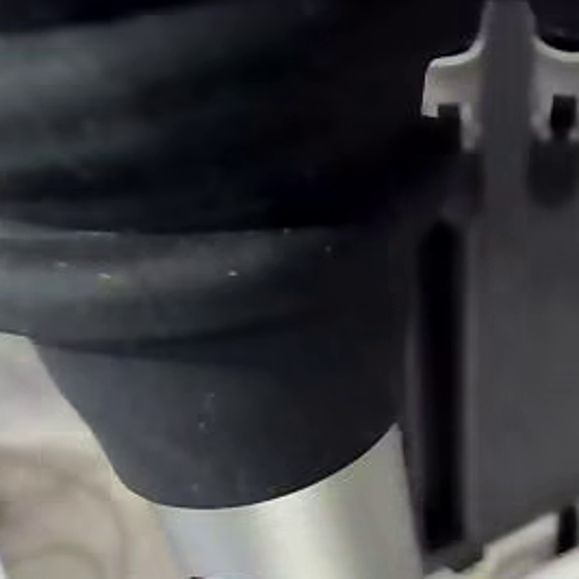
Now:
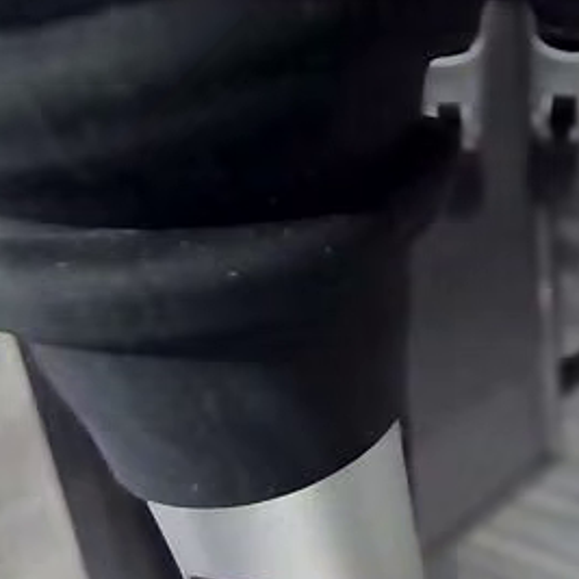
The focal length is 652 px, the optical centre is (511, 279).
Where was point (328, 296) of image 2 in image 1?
on the gripper
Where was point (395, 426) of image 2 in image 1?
on the gripper
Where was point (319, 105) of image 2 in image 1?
on the gripper
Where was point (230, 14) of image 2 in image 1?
on the gripper
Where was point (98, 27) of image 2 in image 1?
on the gripper
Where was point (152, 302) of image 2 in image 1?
on the gripper
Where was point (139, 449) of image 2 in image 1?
on the gripper
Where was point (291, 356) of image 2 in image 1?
on the gripper
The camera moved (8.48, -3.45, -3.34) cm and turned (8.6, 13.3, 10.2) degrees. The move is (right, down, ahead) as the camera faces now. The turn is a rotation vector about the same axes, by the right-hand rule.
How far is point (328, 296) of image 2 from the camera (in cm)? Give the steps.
In image 1: it moves with the camera, so can't triangulate
Depth: about 6.2 cm
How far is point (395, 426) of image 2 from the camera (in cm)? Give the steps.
In image 1: it moves with the camera, so can't triangulate
Depth: about 8.1 cm
